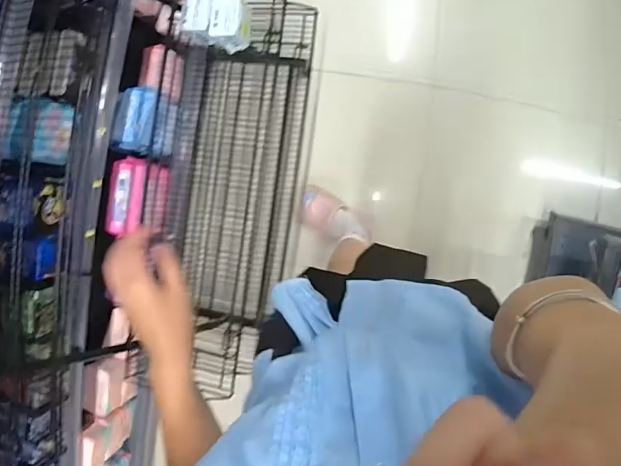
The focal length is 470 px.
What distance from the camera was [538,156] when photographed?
1.277 m

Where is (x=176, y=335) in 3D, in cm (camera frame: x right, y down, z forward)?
(-12.5, 9.8, 42.4)

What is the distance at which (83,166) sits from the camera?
0.936 metres

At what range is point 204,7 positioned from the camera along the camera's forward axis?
88.0cm

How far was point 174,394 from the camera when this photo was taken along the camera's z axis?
16.39 inches

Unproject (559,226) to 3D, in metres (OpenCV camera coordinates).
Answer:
(0.691, -0.009, 1.159)

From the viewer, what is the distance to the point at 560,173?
129.4 centimetres

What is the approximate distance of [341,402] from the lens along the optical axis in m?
0.304

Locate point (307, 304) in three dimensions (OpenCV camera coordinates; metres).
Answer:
(-0.003, 0.084, 0.541)

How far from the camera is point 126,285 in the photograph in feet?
1.388

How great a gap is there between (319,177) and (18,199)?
0.837m

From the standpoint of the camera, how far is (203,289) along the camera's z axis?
1229 millimetres

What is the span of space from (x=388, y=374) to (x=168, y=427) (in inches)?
9.13

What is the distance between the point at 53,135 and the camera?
2.799 ft
